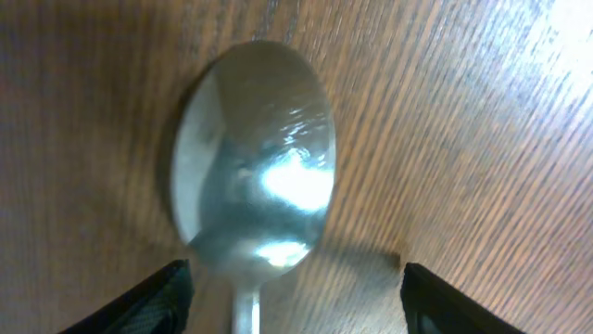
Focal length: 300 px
Q1. Give the fingertip-relative position of the spoon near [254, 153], gripper frame. No need to be exact.
A1. 1 centimeter left, then 4 centimeters up, then 0 centimeters forward

